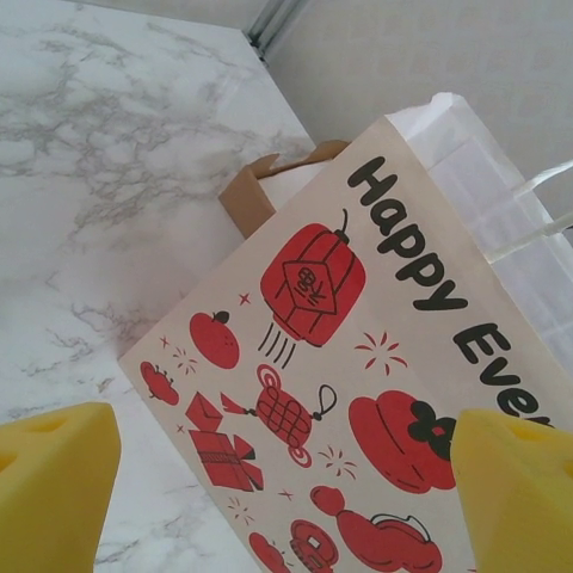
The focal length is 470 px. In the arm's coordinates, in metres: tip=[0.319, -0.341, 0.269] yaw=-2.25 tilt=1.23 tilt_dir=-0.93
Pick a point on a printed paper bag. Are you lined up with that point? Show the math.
Printed paper bag: pixel (380, 394)
Where the gripper would land if it went straight down: (27, 548)
Error right in the image ≈ 0.097 m
Error up in the image ≈ 0.055 m
Image right, in the arm's axes = (cos(yaw), sin(yaw)) = (cos(-2.25), sin(-2.25)) = (-0.628, -0.778)
Image up, in the arm's axes = (-sin(yaw), cos(yaw)) = (0.778, -0.628)
Move = error right × image right + error up × image up = 0.097 × (-0.628, -0.778) + 0.055 × (0.778, -0.628) = (-0.018, -0.110) m
New position = tip + move = (0.319, -0.341) + (-0.018, -0.110) = (0.301, -0.451) m
Distance to move = √((-0.018)² + (-0.110)²) = 0.111 m
Lined up (within 0.02 m)? 0.111 ≥ 0.02, so no
